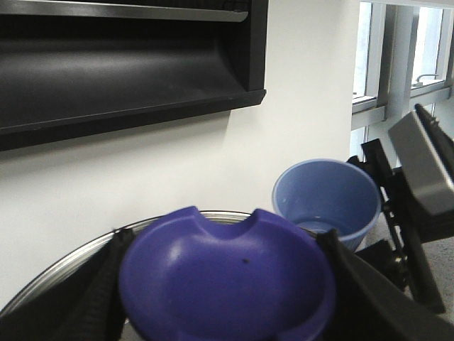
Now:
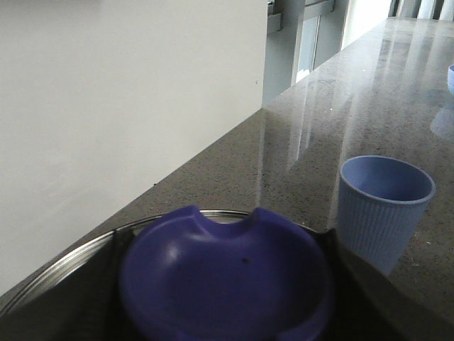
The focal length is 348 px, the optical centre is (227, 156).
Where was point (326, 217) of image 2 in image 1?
hidden
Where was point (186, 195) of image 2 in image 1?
hidden
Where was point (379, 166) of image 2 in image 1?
hidden
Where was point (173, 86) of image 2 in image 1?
[267, 185]
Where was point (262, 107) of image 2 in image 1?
hidden
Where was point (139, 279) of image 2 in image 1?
on the gripper
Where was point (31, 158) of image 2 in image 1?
hidden
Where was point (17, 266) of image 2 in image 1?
hidden
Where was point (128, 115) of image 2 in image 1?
[234, 205]
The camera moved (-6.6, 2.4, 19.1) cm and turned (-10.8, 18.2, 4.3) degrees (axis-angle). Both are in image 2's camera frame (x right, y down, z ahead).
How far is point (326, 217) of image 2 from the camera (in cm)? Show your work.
In image 1: hidden, so can't triangulate
Depth ≈ 44.1 cm
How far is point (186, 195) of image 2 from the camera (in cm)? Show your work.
In image 1: hidden, so can't triangulate
Depth ≈ 47.6 cm
